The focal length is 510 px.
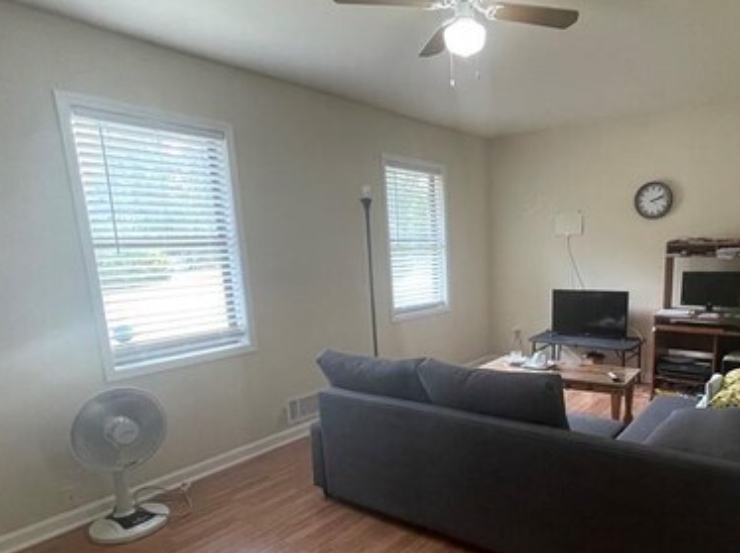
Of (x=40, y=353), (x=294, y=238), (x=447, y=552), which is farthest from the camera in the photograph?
(x=294, y=238)

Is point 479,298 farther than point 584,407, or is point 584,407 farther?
point 479,298

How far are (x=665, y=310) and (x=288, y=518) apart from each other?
3483mm

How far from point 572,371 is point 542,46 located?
6.67 ft

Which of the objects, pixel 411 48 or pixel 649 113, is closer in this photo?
pixel 411 48

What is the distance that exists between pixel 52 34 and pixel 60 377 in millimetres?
1600

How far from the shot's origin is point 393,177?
4.61 meters

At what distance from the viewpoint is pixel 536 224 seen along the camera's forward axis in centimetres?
521

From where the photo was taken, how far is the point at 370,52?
316cm

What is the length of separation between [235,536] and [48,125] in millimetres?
2108

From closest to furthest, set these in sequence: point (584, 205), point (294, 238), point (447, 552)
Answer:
point (447, 552), point (294, 238), point (584, 205)

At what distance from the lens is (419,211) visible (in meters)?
4.86

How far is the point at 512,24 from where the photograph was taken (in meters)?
2.73

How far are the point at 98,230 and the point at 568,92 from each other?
3.16 metres

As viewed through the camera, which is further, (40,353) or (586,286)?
(586,286)

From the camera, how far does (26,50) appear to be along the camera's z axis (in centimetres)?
280

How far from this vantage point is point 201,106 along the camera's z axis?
3372mm

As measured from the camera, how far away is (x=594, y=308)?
4500 mm

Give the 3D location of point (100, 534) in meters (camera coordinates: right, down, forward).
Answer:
(-1.25, 1.26, 2.59)

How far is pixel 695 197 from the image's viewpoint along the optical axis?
413 centimetres

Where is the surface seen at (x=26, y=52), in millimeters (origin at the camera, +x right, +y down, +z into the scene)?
(-1462, -953, 2798)

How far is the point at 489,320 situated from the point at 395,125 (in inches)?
91.0

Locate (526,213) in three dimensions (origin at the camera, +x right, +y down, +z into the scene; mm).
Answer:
(1689, -641, 5289)
